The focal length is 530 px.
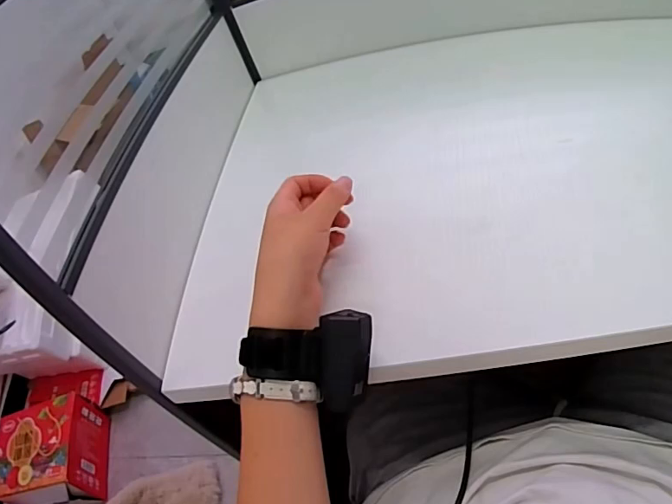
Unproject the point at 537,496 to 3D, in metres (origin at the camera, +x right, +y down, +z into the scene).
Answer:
(0.141, 0.178, 0.337)

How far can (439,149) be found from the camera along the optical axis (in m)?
0.697

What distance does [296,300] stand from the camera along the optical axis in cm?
38.6

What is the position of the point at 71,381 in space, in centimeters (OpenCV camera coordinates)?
(-92.9, 40.2, 163.0)

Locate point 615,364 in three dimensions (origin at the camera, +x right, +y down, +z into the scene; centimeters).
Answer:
(27.3, 10.9, 46.3)

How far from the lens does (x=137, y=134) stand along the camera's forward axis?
1.600ft

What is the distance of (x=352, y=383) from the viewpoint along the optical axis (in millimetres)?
367

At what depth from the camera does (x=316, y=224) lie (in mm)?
410

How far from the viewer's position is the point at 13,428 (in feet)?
4.533

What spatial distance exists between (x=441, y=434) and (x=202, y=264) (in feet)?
0.993

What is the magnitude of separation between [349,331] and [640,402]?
291mm

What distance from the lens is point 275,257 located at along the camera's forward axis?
39.8 centimetres

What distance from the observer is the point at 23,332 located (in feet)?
4.927

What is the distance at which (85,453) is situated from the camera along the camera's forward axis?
1.316 m
